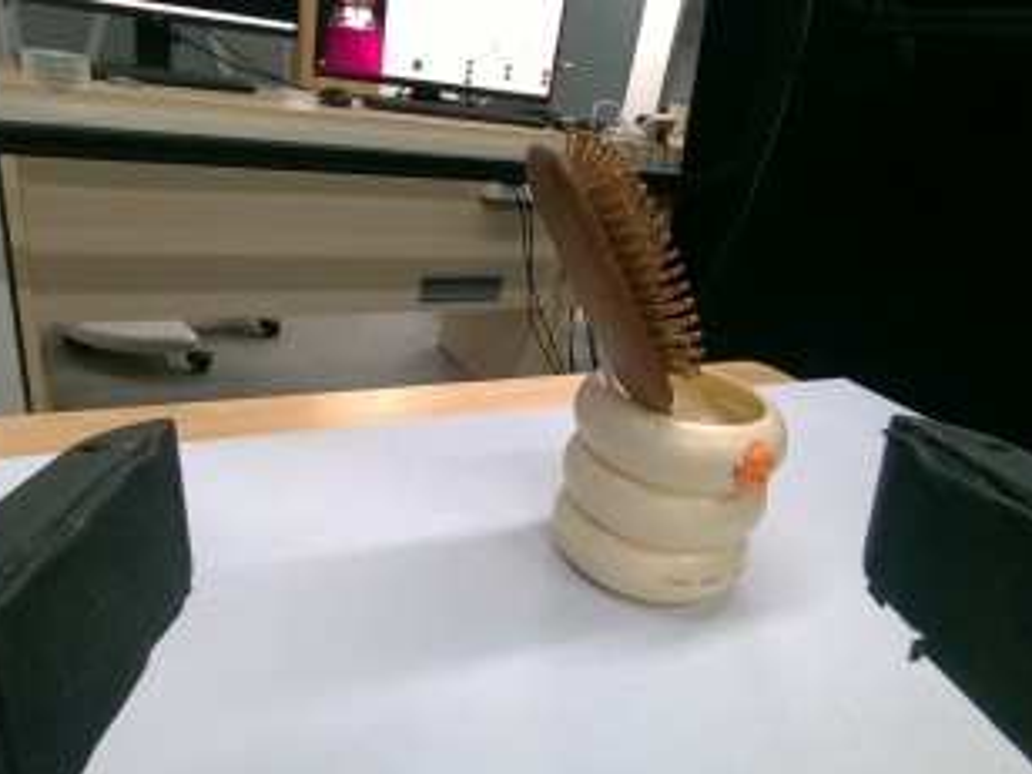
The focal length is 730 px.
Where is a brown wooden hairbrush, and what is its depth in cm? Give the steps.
Location: (611, 236)
Opposite edges: (568, 138), (670, 371)
Size in pixels = sqrt((670 - 568)^2 + (371 - 138)^2) = 254 px
Physical size ≈ 10.9 cm
Distance from the camera = focal length * physical size / size in pixels = 730 * 10.9 / 254 = 31.3 cm
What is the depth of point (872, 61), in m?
1.379
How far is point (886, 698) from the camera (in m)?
0.321
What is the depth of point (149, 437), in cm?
8.6
